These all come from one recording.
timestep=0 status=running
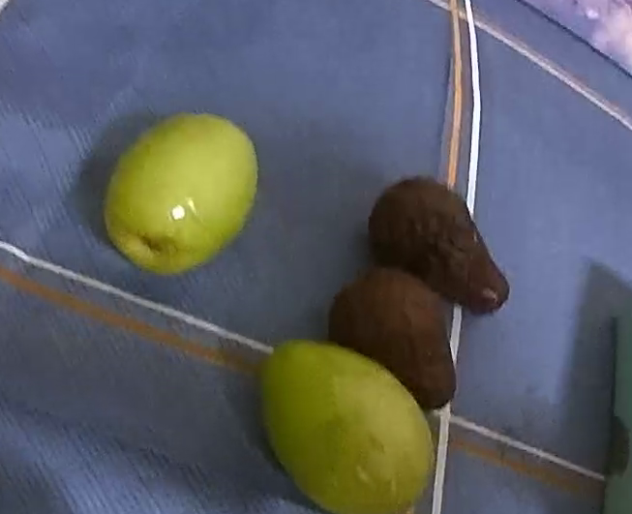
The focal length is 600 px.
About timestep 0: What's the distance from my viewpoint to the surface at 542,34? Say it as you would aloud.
thirty-four centimetres
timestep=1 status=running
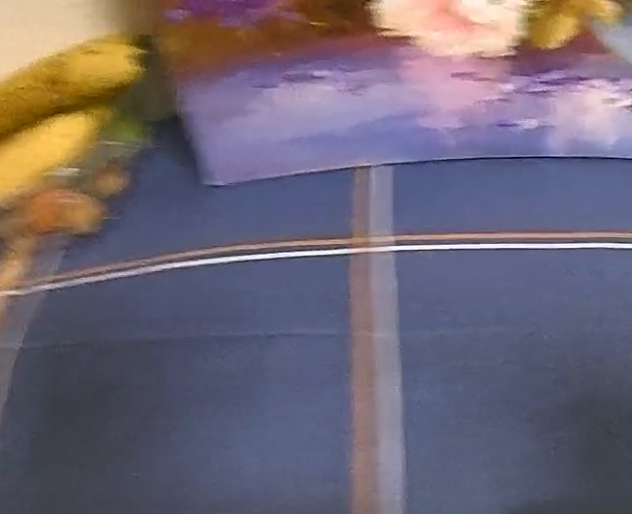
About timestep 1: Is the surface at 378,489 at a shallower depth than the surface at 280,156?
yes
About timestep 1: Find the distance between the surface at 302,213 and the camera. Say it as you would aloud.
thirty-two centimetres
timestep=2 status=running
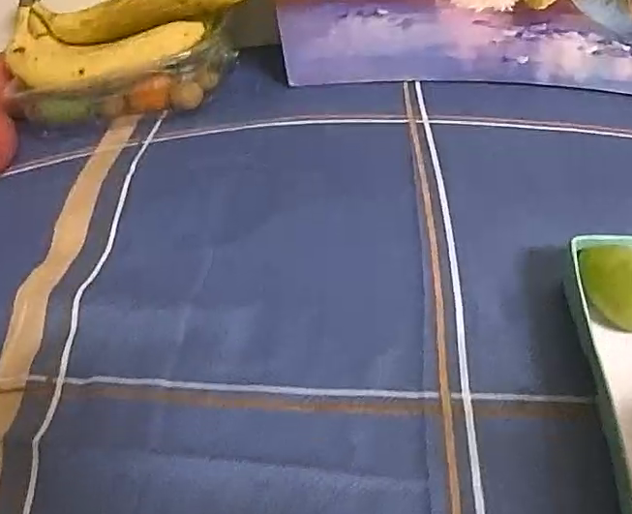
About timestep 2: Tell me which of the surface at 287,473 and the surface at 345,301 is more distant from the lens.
the surface at 345,301
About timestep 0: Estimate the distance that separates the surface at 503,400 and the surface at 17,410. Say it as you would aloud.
sixteen centimetres
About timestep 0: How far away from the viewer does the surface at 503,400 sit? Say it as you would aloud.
twenty centimetres
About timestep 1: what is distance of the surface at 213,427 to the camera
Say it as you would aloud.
twenty-three centimetres
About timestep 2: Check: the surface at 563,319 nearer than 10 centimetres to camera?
no
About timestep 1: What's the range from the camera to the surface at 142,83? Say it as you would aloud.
thirty-seven centimetres
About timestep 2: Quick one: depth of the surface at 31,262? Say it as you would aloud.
thirty-five centimetres
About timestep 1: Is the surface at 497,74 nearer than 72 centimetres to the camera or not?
yes
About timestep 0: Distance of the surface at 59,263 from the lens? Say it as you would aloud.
sixteen centimetres
